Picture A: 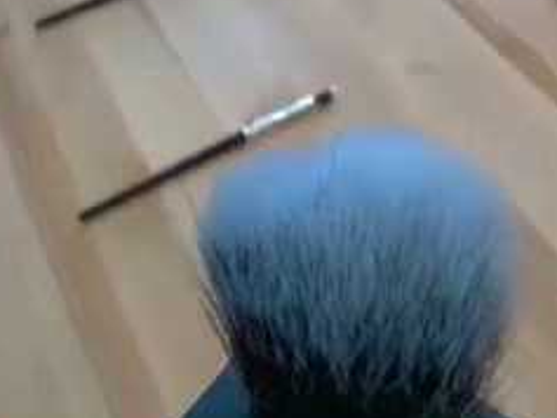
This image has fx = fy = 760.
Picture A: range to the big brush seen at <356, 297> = 0.067 meters.
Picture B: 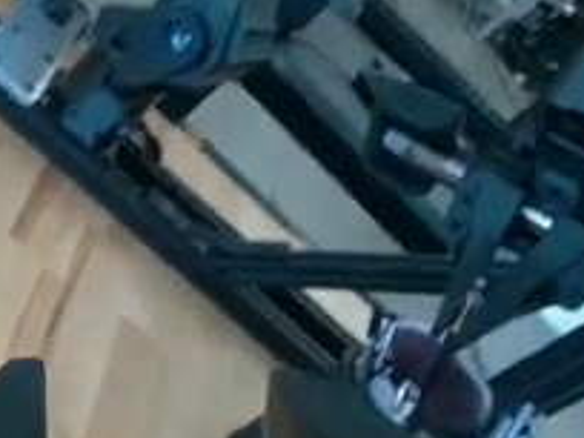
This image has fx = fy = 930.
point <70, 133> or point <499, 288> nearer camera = Point <499, 288>.
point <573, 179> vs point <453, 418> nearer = Point <573, 179>.
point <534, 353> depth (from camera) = 0.695 meters.
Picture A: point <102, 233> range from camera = 0.414 meters.
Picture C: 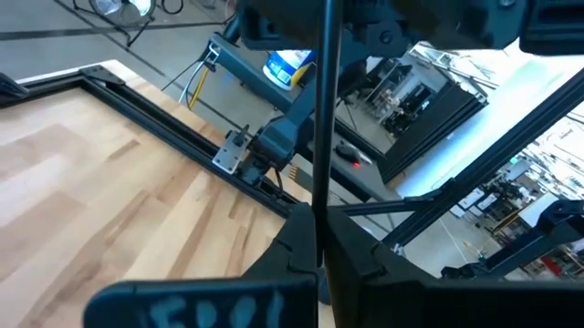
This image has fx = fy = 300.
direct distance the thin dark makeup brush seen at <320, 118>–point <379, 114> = 4.837 meters.
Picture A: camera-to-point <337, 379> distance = 0.068 meters.
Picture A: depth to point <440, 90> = 0.377 meters.
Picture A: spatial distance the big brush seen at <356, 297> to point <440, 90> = 0.324 meters.
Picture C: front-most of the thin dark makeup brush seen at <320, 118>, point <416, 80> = The thin dark makeup brush seen at <320, 118>.
